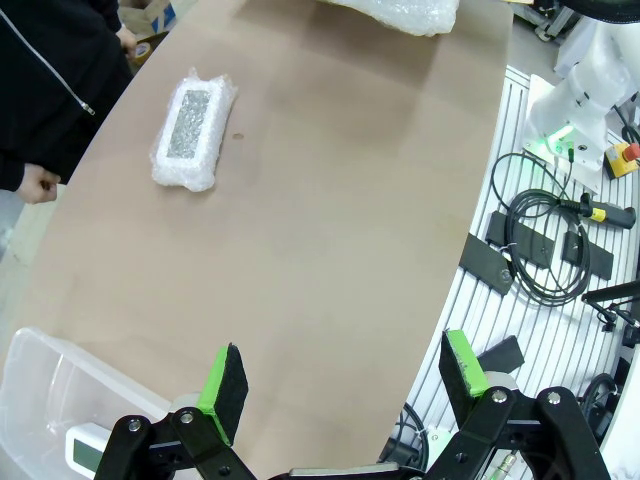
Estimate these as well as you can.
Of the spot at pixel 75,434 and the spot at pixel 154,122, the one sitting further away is the spot at pixel 154,122.
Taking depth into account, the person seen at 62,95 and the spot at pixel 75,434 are 21 inches apart.
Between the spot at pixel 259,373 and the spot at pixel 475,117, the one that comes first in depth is the spot at pixel 259,373.
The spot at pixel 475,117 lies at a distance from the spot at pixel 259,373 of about 20 inches.
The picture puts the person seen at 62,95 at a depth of 19 inches.
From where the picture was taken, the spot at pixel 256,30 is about 22 inches away.
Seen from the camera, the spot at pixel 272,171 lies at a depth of 19 inches.
